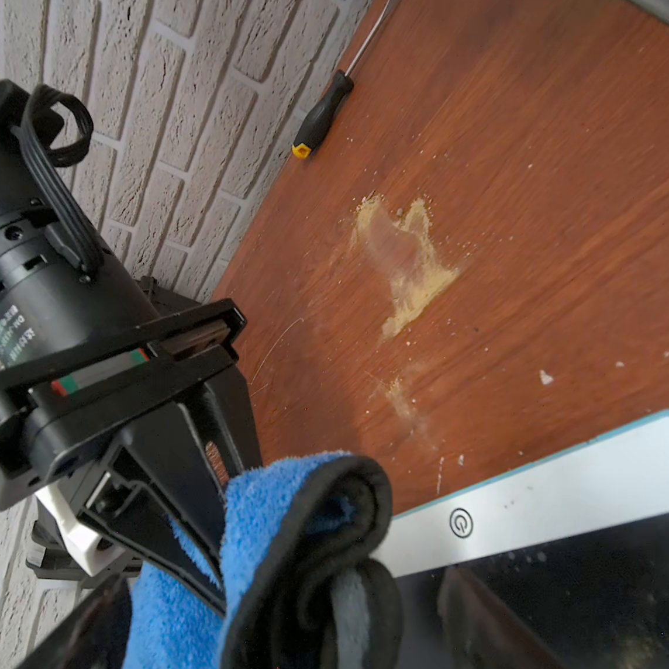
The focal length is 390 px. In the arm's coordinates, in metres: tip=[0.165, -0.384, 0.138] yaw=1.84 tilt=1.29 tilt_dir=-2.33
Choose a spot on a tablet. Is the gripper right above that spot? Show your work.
Tablet: at (617, 540)
Going straight down, the gripper lands at: (577, 584)
Error right in the picture ~ 0.018 m
Error up in the picture ~ 0.013 m
Picture right, in the arm's axes = (cos(yaw), sin(yaw)) = (cos(1.84), sin(1.84)) = (-0.266, 0.964)
Picture up, in the arm's axes = (-sin(yaw), cos(yaw)) = (-0.964, -0.266)
Move = error right * picture right + error up * picture up = 0.018 * (-0.266, 0.964) + 0.013 * (-0.964, -0.266) = (-0.017, 0.014) m
Target = tip + move = (0.165, -0.384) + (-0.017, 0.014) = (0.148, -0.370) m
Length of the move = sqrt((-0.017)**2 + 0.014**2) = 0.022 m
Lined up (within 0.02 m)? 0.022 >= 0.02, so no
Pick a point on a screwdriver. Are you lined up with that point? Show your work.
Screwdriver: at (317, 121)
Going straight down, the gripper lands at: (577, 584)
Error right in the picture ~ -0.102 m
Error up in the picture ~ 0.385 m
Picture right, in the arm's axes = (cos(yaw), sin(yaw)) = (cos(1.84), sin(1.84)) = (-0.266, 0.964)
Picture up, in the arm's axes = (-sin(yaw), cos(yaw)) = (-0.964, -0.266)
Move = error right * picture right + error up * picture up = -0.102 * (-0.266, 0.964) + 0.385 * (-0.964, -0.266) = (-0.344, -0.201) m
Target = tip + move = (0.165, -0.384) + (-0.344, -0.201) = (-0.179, -0.585) m
Length of the move = sqrt((-0.344)**2 + (-0.201)**2) = 0.398 m
Lined up (within 0.02 m)? 0.398 >= 0.02, so no
